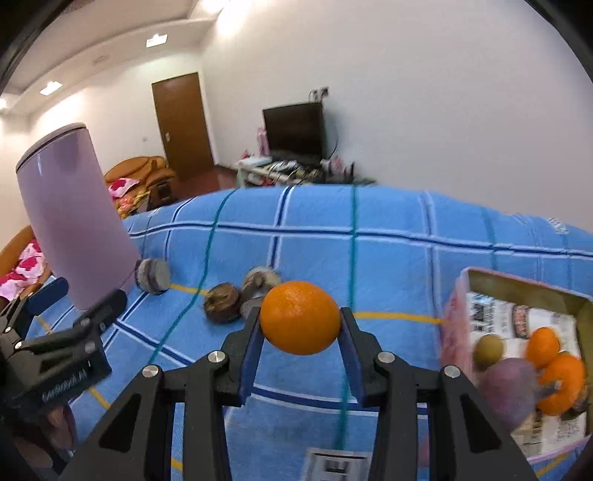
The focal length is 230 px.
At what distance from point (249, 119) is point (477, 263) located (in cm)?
286.6

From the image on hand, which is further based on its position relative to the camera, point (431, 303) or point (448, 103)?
point (448, 103)

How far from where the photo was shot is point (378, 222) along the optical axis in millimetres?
216

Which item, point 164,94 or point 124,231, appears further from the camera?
point 164,94

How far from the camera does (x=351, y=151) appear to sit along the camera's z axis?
4.789ft

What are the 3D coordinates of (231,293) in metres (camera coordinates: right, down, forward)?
(-0.060, 0.034, 0.192)

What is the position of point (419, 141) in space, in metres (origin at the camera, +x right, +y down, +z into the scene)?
(0.672, -0.632, 1.029)

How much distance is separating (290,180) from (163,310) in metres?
1.471

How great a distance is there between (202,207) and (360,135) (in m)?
1.399

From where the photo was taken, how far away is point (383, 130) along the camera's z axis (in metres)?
1.184

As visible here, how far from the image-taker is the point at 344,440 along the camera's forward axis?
0.332 feet

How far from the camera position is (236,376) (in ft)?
0.226

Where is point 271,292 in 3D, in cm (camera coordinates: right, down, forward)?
(-1.3, 1.8, 10.9)

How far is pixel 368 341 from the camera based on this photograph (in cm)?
8.7

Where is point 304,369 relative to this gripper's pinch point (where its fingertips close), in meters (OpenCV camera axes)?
(0.003, 0.046, 0.020)

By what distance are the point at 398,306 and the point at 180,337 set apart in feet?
0.640

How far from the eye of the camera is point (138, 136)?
2.875 metres

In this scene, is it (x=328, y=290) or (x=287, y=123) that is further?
(x=287, y=123)

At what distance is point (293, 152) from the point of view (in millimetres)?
1774

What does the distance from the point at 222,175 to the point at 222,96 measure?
4.559 feet

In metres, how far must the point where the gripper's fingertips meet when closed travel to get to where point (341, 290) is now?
0.079

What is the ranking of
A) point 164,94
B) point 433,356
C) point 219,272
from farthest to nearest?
1. point 164,94
2. point 219,272
3. point 433,356

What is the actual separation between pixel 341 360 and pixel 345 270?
0.279ft

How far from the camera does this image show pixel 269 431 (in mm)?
112

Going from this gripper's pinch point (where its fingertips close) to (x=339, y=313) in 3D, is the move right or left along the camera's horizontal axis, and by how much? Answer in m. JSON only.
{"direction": "right", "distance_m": 0.019}

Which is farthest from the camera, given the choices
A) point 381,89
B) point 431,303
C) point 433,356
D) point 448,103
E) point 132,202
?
point 132,202

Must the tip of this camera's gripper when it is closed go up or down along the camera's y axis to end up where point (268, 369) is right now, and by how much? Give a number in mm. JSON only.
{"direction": "down", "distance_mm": 48}
